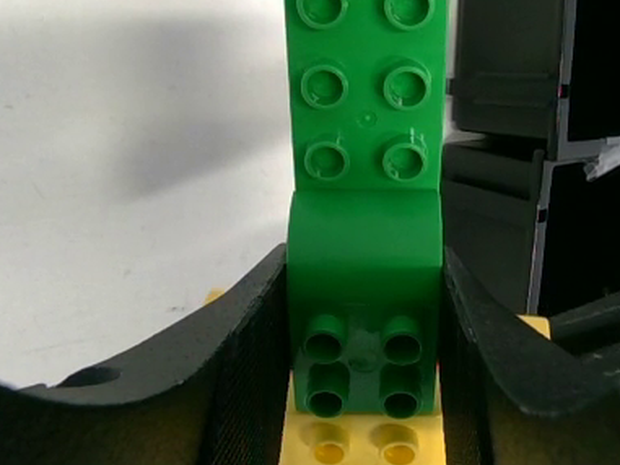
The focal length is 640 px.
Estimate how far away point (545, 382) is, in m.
0.075
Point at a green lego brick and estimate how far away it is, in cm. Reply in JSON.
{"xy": [366, 15], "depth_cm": 12.0}
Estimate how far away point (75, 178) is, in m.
0.246
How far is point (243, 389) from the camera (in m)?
0.100
